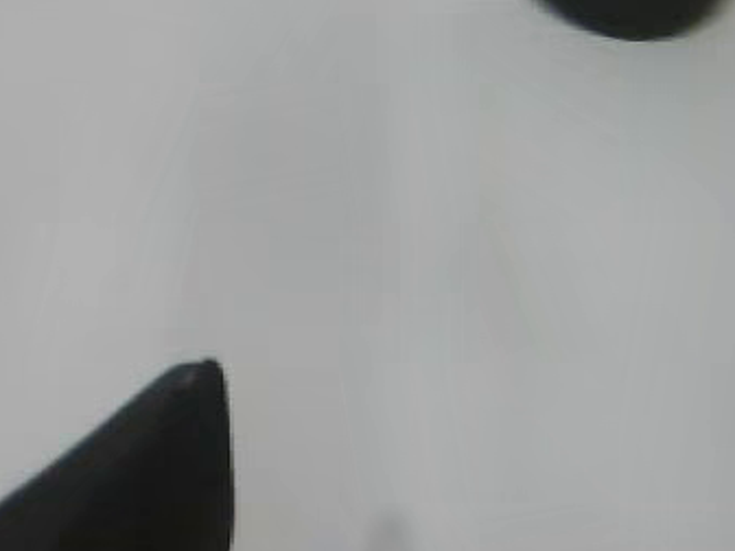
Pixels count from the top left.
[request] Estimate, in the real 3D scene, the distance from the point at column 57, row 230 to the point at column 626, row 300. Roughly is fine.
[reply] 19 cm
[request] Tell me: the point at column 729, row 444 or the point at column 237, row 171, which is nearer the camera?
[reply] The point at column 729, row 444
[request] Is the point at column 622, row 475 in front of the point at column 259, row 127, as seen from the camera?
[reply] Yes
